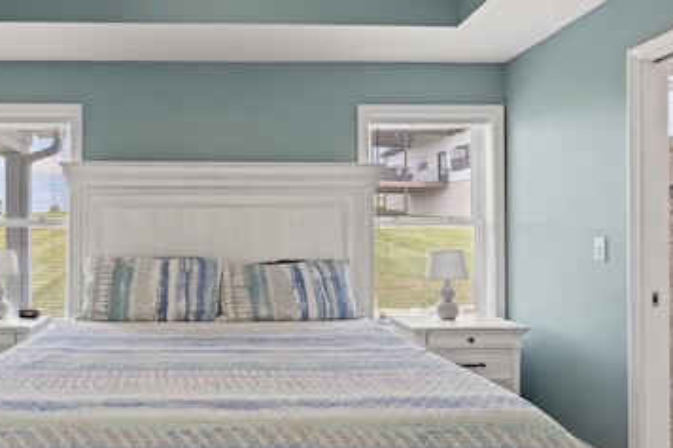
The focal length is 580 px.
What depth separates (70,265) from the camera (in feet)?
11.2

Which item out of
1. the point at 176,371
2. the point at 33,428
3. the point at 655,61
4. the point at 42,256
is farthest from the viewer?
the point at 42,256

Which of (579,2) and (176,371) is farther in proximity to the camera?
(579,2)

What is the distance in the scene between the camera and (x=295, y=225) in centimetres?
365

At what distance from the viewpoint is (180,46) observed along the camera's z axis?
3.39m

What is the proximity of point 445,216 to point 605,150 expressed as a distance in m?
1.20

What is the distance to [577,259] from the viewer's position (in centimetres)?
337

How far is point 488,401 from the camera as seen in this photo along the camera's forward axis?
166 centimetres

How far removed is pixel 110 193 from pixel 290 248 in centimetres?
118

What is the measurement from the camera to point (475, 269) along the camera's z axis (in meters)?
4.17

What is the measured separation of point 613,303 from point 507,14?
156 cm

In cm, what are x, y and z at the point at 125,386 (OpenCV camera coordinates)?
(-63, 49, 163)

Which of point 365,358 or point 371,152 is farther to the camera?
point 371,152

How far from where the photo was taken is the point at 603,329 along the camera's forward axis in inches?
125

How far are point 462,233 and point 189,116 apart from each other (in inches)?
79.4

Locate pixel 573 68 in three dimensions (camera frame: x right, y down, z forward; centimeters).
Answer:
(123, -83, 342)

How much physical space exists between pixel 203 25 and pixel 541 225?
7.53 feet

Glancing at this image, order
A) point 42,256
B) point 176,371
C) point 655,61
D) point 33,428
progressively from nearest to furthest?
point 33,428 < point 176,371 < point 655,61 < point 42,256

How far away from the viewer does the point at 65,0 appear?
2968 mm

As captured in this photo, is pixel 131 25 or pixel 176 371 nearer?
pixel 176 371

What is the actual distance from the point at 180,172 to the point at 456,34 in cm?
180

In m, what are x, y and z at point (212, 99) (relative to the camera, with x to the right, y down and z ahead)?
(-0.82, -0.81, 3.69)

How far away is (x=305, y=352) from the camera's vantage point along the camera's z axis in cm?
222
